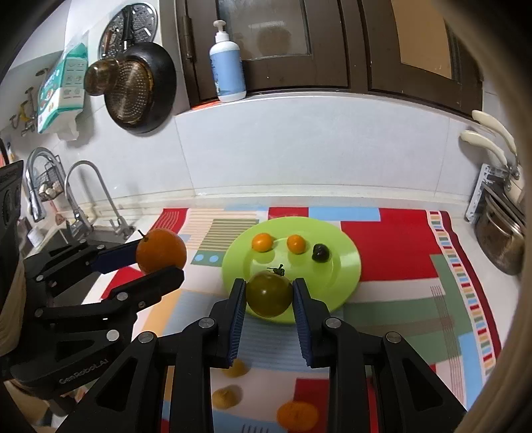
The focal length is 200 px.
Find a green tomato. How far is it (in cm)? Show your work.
Location: (269, 296)
Edge pixels: (260, 271), (279, 315)
Size in the image = √((279 - 260)² + (315 - 271)²) = 48 px
True size ≈ 2.7 cm
Depth = focal length × true size / size in the image = 200 × 2.7 / 48 = 11.2 cm
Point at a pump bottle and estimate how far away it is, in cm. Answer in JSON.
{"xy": [228, 70], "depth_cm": 29.3}
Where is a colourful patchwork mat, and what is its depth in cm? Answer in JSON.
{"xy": [398, 250], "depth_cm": 31.9}
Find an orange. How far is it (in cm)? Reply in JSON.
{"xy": [161, 248], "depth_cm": 12.1}
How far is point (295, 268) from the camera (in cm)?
31.9
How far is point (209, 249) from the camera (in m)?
0.380
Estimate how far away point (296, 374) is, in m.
0.192
